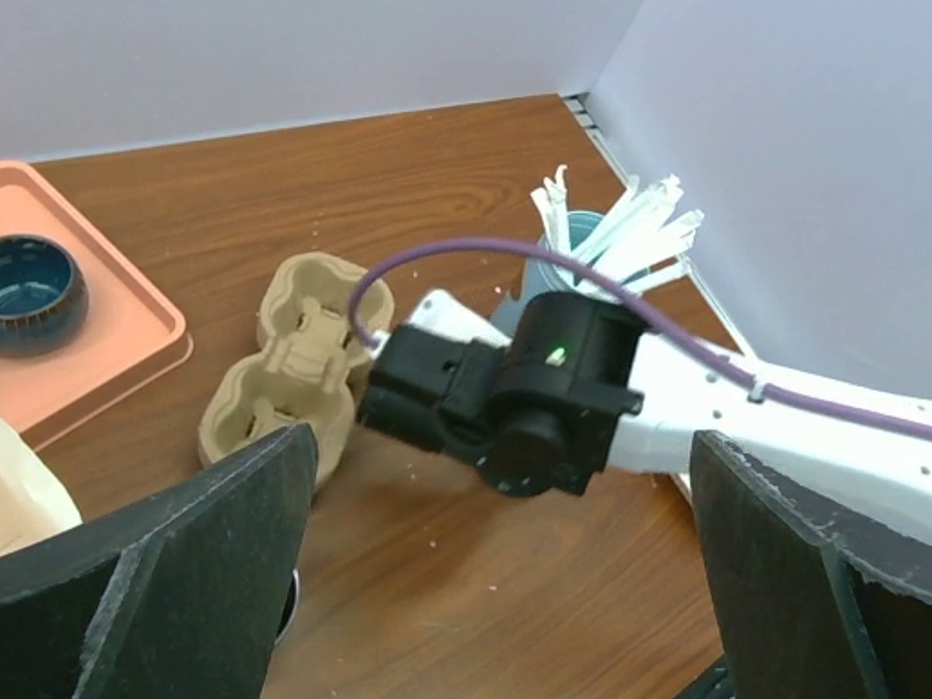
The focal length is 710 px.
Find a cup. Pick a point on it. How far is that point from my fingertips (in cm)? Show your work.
Where the fingertips would meet: pixel (500, 443), depth ~ 14.8 cm
Cup: pixel (18, 298), depth ~ 54.5 cm
Forward = object depth - fingertip depth = 54.5 - 14.8 = 39.7 cm
Right of the fingertips ~ -39.9 cm
Down from the fingertips ~ -4.7 cm
Distance = sqrt(forward**2 + right**2 + down**2) = sqrt(39.7**2 + (-39.9)**2 + (-4.7)**2) = 56.5 cm
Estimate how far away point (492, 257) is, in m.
0.807
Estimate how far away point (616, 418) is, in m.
0.321
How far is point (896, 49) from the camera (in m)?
0.709
